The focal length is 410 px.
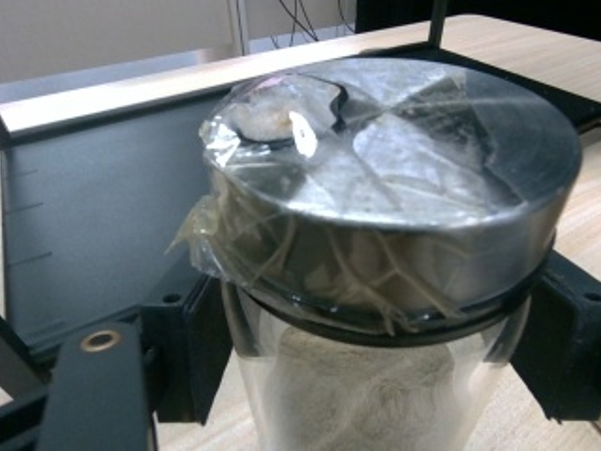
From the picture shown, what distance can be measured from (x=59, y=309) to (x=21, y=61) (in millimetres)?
1664

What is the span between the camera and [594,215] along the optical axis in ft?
0.710

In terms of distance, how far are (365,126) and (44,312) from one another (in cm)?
16.6

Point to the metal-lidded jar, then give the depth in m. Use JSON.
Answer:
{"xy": [384, 282], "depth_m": 0.047}

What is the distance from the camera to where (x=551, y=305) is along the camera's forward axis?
6.9 centimetres

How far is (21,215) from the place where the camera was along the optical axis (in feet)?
0.737

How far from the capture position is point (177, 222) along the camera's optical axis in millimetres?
215

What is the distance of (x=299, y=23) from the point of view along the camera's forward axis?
1675 millimetres

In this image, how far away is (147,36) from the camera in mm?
1555

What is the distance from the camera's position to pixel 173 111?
1.048 ft

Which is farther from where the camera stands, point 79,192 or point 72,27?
point 72,27

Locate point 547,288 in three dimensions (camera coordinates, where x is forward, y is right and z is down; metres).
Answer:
(0.070, 0.044, 0.011)

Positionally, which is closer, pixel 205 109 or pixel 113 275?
pixel 113 275

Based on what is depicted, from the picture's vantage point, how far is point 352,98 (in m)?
0.067

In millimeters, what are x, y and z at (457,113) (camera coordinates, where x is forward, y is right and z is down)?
(63, 25, -18)

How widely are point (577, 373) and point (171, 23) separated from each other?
1758mm

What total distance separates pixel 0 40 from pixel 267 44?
3.013 ft

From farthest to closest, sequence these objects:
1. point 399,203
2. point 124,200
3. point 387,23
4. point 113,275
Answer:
point 387,23, point 124,200, point 113,275, point 399,203
